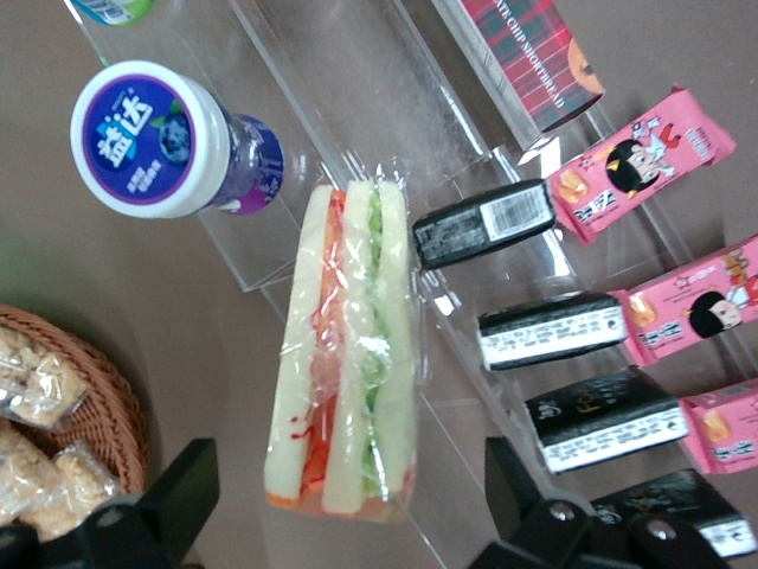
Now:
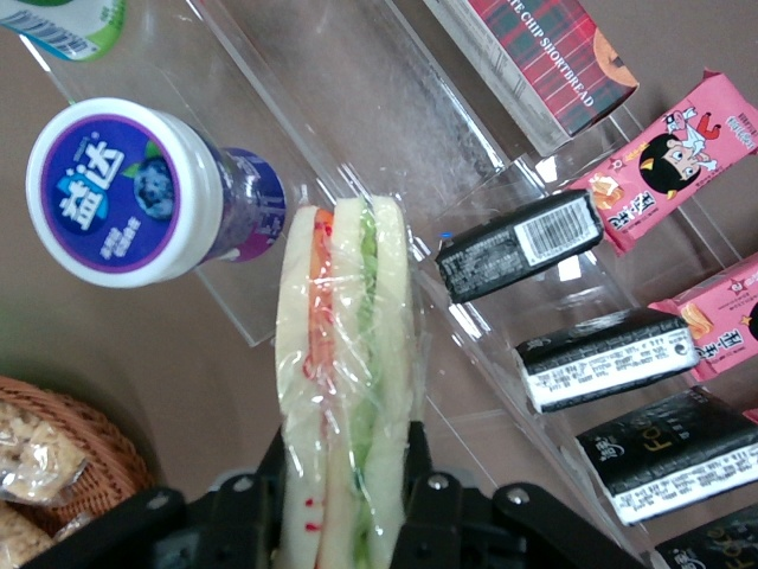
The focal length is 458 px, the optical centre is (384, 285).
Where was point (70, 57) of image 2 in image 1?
[106, 21]
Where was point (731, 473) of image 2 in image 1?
[644, 434]
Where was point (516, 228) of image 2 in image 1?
[482, 207]
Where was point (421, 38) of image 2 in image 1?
[425, 31]
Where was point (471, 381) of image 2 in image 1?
[443, 352]
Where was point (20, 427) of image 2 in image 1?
[29, 356]
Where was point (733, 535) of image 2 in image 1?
[649, 495]
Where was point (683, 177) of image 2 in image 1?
[643, 180]
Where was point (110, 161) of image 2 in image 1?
[141, 113]
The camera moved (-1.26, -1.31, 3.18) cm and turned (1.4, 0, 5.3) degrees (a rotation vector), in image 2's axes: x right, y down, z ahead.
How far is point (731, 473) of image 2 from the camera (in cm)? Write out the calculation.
In image 1: (644, 434)
Lens distortion: small
Without the rotation = (644, 434) rotated by (-1.4, 0, -5.3) degrees = (659, 422)
Parallax in x = 659 - 731 = -72 px
Pixels from centre = 659 - 384 = 275 px
Depth = (focal length · move right - pixels from centre · move ahead) / parallax = (458 · (-1.26) - 275 · 3.18) / (-72) = (-577.08 - 874.5) / (-72) = -1451.58 / (-72) = 20.2 cm
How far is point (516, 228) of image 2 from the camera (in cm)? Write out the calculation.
In image 1: (482, 207)
Lens distortion: small
Without the rotation = (482, 207) rotated by (-1.4, 0, -5.3) degrees = (475, 210)
Parallax in x = 475 - 516 = -41 px
Pixels from centre = 475 - 384 = 91 px
Depth = (focal length · move right - pixels from centre · move ahead) / parallax = (458 · (-1.26) - 91 · 3.18) / (-41) = (-577.08 - 289.38) / (-41) = -866.46 / (-41) = 21.1 cm
